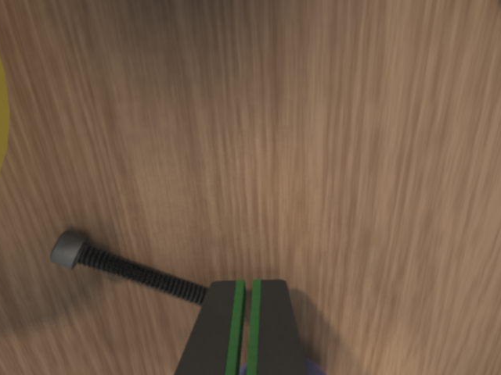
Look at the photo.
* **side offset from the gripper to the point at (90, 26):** 3.1 centimeters to the left
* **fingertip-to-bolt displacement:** 4.4 centimeters to the left, 1.3 centimeters up, 0.0 centimeters back
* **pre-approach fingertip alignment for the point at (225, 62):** 0.3 centimeters to the left, 6.1 centimeters up
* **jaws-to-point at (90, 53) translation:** 3.3 centimeters to the left, 6.3 centimeters up, 0.9 centimeters forward
